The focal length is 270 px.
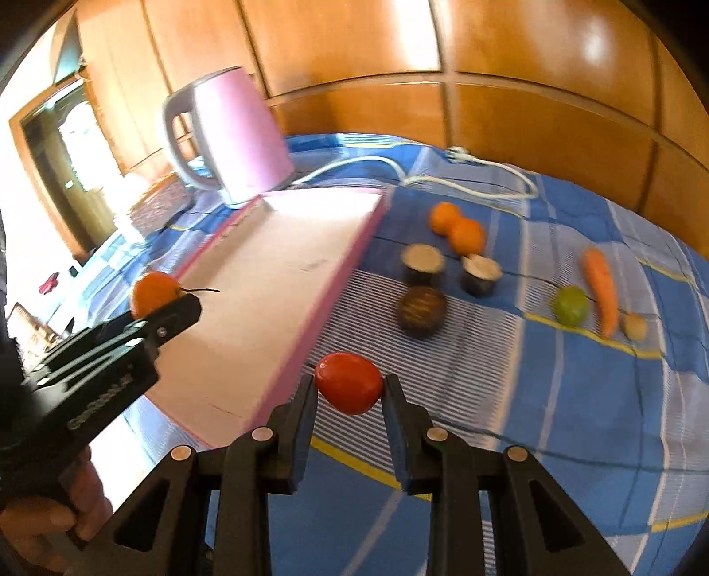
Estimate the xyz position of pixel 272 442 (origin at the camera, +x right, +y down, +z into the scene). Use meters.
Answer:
(-0.023, 0.040, 0.072)

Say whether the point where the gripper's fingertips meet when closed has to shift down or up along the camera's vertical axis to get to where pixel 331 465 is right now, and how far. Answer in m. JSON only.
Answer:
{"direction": "down", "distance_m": 0.058}

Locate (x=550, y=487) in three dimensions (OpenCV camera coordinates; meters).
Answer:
(0.054, 0.048, 0.045)

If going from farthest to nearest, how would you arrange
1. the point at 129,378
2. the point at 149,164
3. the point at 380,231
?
the point at 149,164, the point at 380,231, the point at 129,378

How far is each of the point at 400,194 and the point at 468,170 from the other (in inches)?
5.14

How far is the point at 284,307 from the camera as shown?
0.23 metres

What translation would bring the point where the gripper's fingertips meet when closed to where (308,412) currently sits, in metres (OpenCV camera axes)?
(-0.016, 0.002, -0.034)

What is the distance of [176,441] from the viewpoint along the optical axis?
0.17m

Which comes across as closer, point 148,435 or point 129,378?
point 129,378

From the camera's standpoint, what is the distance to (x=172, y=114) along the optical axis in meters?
0.26

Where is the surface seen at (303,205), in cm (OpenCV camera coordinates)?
(-6.1, -13.9, 34.6)

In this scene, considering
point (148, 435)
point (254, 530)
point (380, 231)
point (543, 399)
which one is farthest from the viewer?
point (380, 231)

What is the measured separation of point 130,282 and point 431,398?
1.648ft

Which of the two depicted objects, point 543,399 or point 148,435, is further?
point 148,435

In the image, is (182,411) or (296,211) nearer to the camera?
(182,411)

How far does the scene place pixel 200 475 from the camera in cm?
6.0

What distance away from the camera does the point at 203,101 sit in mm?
269

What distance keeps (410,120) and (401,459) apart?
1.646 ft

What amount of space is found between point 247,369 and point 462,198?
0.999 ft

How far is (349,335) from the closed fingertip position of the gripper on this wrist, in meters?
0.08

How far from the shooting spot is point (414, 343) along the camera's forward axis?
0.19m

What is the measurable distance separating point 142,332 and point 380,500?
15.4 centimetres

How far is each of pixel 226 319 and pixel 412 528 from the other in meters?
0.23

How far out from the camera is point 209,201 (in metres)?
0.50

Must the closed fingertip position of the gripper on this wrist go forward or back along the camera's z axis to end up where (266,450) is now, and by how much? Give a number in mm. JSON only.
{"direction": "back", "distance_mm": 60}

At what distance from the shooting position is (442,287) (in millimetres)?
225

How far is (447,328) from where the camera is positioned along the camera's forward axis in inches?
7.77
